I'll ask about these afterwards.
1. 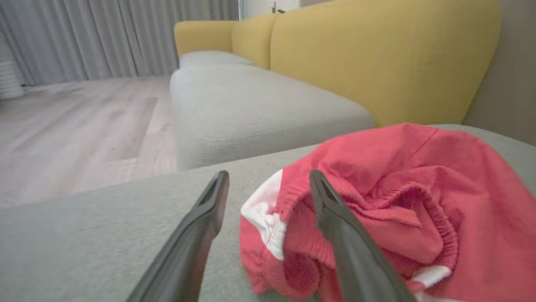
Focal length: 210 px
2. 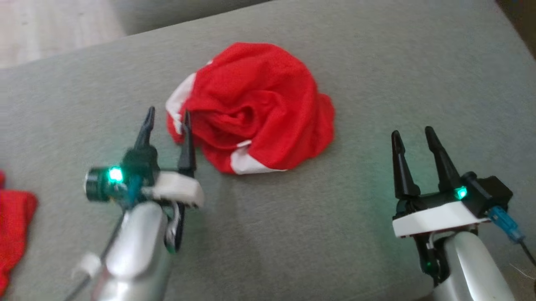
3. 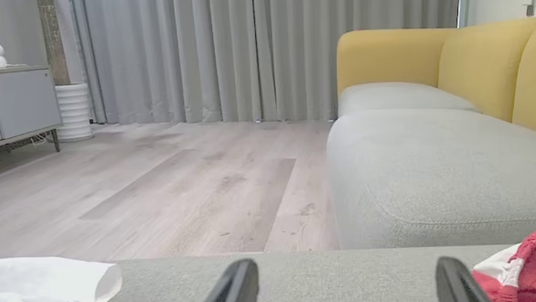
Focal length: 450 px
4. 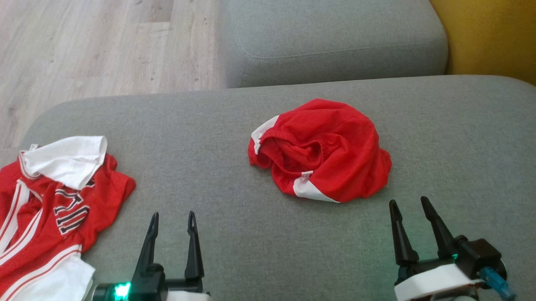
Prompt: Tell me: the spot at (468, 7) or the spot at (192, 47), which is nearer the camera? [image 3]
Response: spot at (468, 7)

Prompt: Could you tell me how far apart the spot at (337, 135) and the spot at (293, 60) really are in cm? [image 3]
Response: 240.2

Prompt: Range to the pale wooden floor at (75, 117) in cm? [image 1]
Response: 149.5

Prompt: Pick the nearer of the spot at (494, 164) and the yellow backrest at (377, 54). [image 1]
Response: spot at (494, 164)

